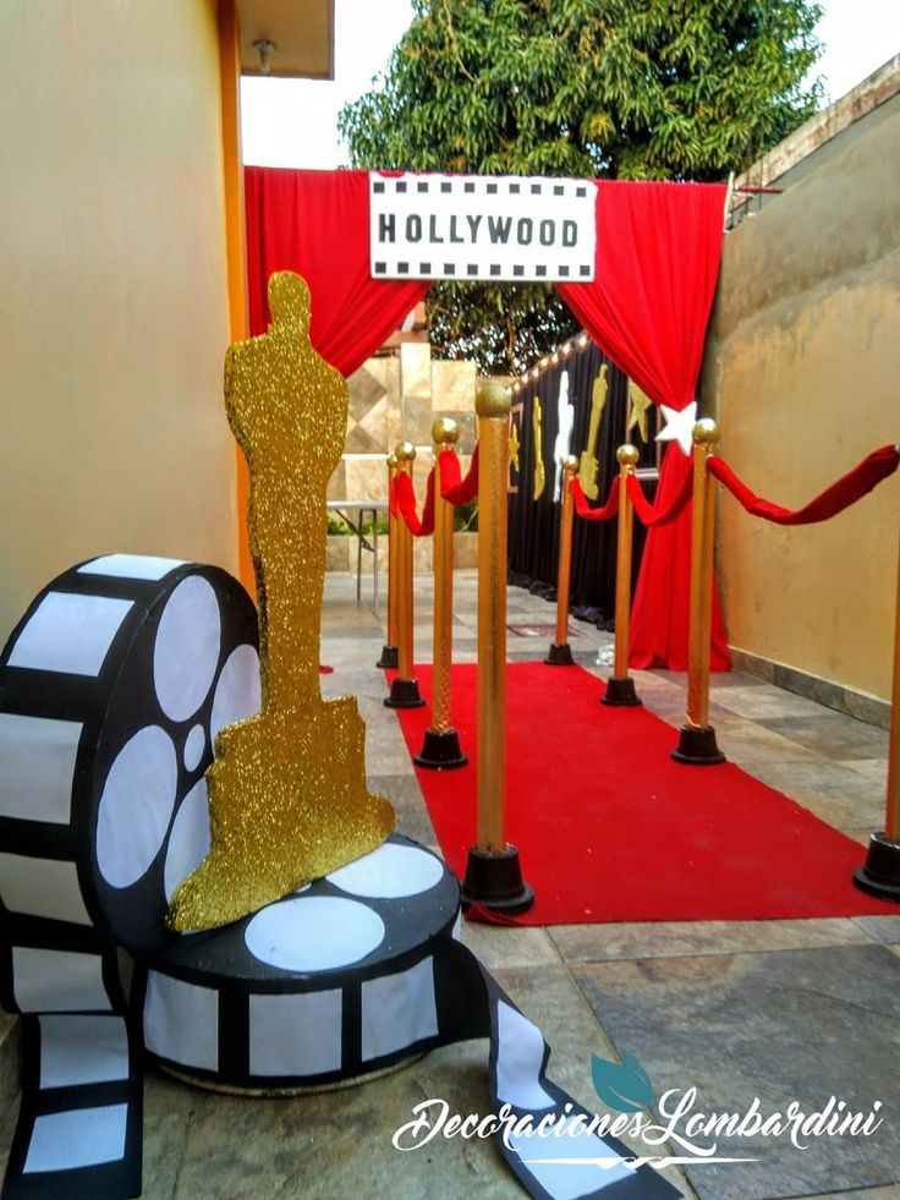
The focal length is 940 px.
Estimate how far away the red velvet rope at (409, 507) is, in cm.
407.8
